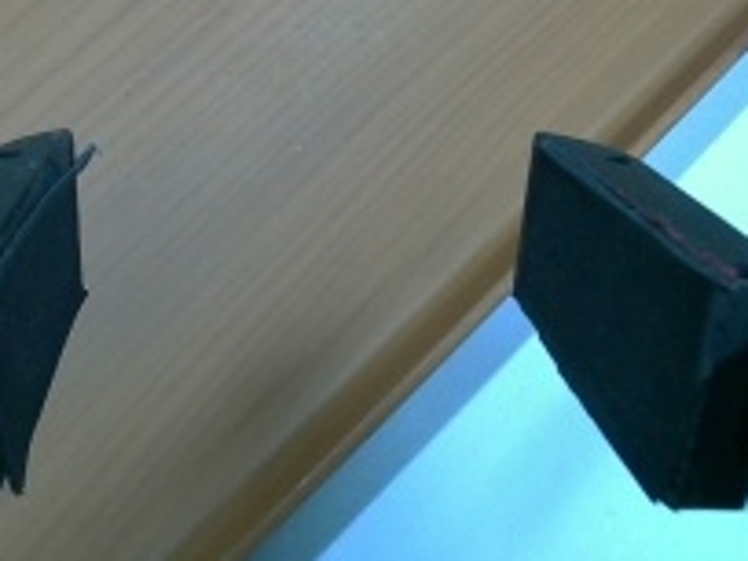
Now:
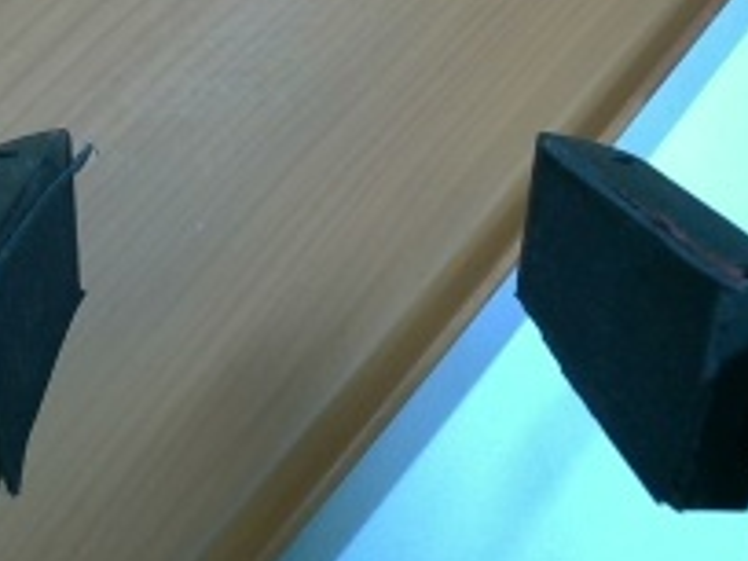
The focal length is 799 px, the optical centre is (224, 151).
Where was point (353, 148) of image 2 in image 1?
[451, 86]
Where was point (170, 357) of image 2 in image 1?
[268, 264]
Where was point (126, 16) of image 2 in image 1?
out of view
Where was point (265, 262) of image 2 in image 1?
[362, 184]
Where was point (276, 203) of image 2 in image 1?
[374, 131]
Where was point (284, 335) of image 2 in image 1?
[377, 252]
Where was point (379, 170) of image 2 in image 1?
[475, 108]
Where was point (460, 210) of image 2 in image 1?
hidden
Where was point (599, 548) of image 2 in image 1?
hidden
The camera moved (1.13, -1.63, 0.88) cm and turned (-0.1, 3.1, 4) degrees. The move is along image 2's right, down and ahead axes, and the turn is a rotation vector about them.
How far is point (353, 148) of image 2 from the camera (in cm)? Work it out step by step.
Match in image 1: (451, 86)
Lens distortion: small
With the camera's turn undone = (451, 86) rotated by (0.1, -3.1, -4) degrees = (400, 72)
Disparity in y = 72 - 148 = -76 px
Pixels from centre = 72 - 151 = -79 px
Depth = (focal length × move down - pixels from centre × move ahead) / disparity = (799 × (-1.63) - (-79) × 0.88) / (-76) = (-1302.37 - (-69.52)) / (-76) = -1232.85 / (-76) = 16.2 cm
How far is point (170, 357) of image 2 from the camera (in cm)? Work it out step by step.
Match in image 1: (268, 264)
Lens distortion: small
With the camera's turn undone = (268, 264) rotated by (0.1, -3.1, -4) degrees = (232, 261)
Disparity in y = 261 - 357 = -96 px
Pixels from centre = 261 - 151 = 110 px
Depth = (focal length × move down - pixels from centre × move ahead) / disparity = (799 × (-1.63) - 110 × 0.88) / (-96) = (-1302.37 - 96.8) / (-96) = -1399.17 / (-96) = 14.6 cm
